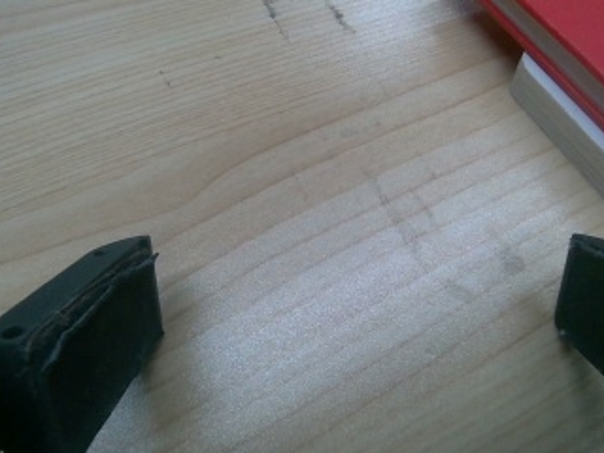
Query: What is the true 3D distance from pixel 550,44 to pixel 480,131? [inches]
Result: 1.1in
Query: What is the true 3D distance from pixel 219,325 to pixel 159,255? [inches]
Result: 1.0in
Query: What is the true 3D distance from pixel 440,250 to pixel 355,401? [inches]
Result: 1.7in
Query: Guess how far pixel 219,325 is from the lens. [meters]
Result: 0.097m
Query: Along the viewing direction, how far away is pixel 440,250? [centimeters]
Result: 10.4cm
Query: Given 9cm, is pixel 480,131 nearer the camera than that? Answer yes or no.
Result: no
